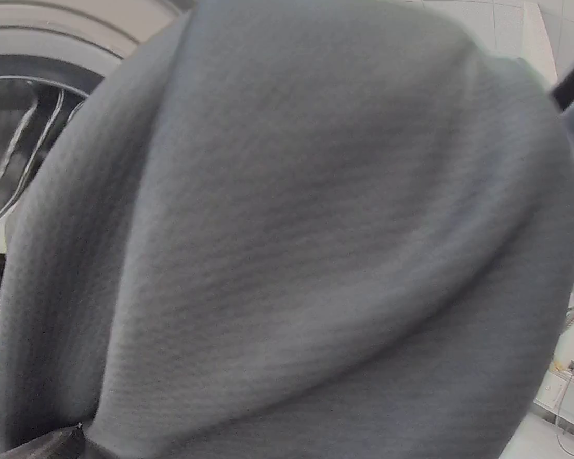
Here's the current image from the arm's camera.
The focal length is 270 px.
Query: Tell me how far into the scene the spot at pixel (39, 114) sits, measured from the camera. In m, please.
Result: approx. 0.281 metres
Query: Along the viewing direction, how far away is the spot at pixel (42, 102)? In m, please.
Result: approx. 0.284 metres
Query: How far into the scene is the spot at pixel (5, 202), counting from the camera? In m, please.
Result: approx. 0.242 metres
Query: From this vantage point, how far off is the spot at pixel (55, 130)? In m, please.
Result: approx. 0.299 metres
